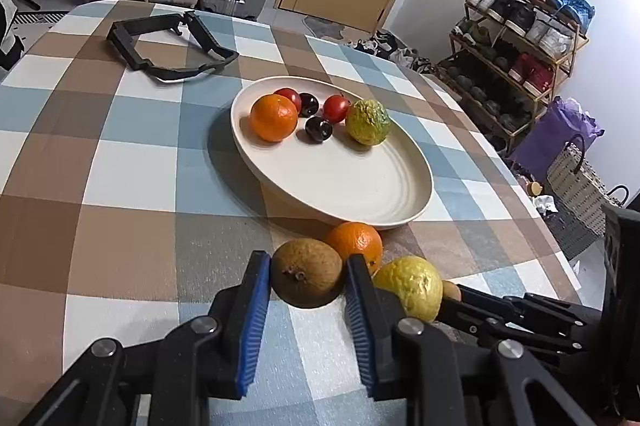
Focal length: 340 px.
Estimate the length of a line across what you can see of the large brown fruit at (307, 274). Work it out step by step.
True span ~ 2.8 cm
Edge pixels: (307, 237), (307, 308)
Apparent span = 308 - 237 = 71 px
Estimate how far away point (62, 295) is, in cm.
15.7
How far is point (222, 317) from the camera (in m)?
0.087
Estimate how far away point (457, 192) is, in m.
0.422
